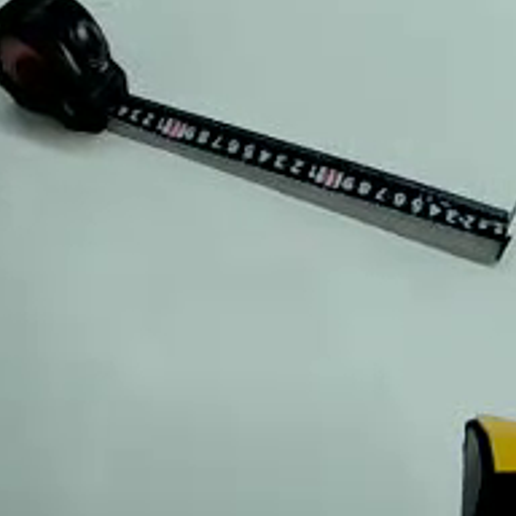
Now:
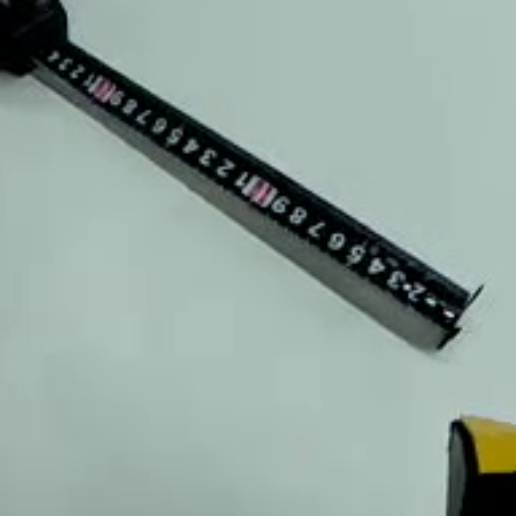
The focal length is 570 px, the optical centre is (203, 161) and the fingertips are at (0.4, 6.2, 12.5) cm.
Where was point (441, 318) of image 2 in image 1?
[493, 235]
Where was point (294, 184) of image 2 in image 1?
[354, 164]
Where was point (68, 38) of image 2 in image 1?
[130, 93]
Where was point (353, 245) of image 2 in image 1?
[412, 199]
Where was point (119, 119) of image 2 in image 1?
[197, 149]
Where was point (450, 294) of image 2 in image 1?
[495, 216]
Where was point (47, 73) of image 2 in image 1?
[121, 126]
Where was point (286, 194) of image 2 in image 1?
[350, 174]
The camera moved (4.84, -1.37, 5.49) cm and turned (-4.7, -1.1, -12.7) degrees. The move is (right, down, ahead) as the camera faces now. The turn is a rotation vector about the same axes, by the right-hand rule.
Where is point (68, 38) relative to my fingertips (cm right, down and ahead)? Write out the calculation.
Same point in image 1: (130, 93)
Lens distortion: small
Without the rotation = (130, 93) rotated by (4.7, 1.1, 12.7) degrees = (162, 32)
Parallax in x = 162 - 68 = 94 px
Pixels from centre = 162 - 203 = -41 px
Depth = (focal length * move right - pixels from centre * move ahead) / parallax = (570 * 4.84 - (-41) * 5.49) / 94 = (2758.8 - (-225.09)) / 94 = 2983.89 / 94 = 31.7 cm
Right of the camera ~ -7.8 cm
Down from the camera ~ -7.1 cm
Offset = (right, down, depth) - fingertips = (-7.8, -7.1, 31.7) - (0.4, 6.2, 12.5) = (-8.2, -13.3, 19.2) cm
Would closing now pinch that exact spot? no
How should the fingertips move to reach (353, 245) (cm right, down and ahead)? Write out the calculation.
Same point in image 1: (412, 199)
Lens distortion: too large to triangulate
Depth ~ 22.9 cm
Right of the camera ~ 6.2 cm
Down from the camera ~ 3.5 cm
Offset = (right, down, depth) - fingertips = (6.2, 3.5, 22.9) - (0.4, 6.2, 12.5) = (5.8, -2.7, 10.4) cm
Would closing now pinch that exact spot? no
